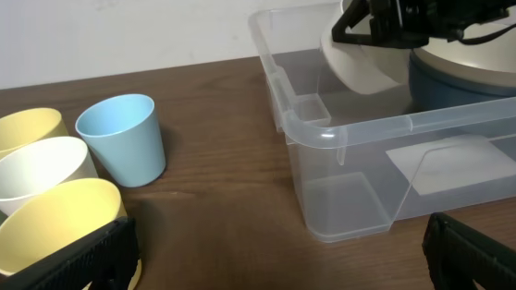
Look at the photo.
Sideways, where's the pale yellow cup located at column 30, row 125 compared to the fingertips?
[a] 26.3 centimeters right
[b] 26.3 centimeters left
-> [b] 26.3 centimeters left
would 15 centimeters of forward travel leave the gripper short of the pale yellow cup located at column 30, row 125
[a] No
[b] Yes
-> [b] Yes
Where is the container located at column 393, row 162 left-right relative to the gripper fingers, and how far?
[a] 8.4 centimeters left
[b] 8.4 centimeters right
-> [b] 8.4 centimeters right
The distance from the gripper fingertips to the white cup located at column 52, row 162 is what?
[a] 125.0 centimeters
[b] 28.2 centimeters
[c] 46.3 centimeters
[d] 76.1 centimeters
-> [b] 28.2 centimeters
Could you estimate how far the container located at column 393, row 162 is from the camera?
[a] 11.5 centimeters
[b] 38.1 centimeters
[c] 21.0 centimeters
[d] 6.4 centimeters
-> [c] 21.0 centimeters
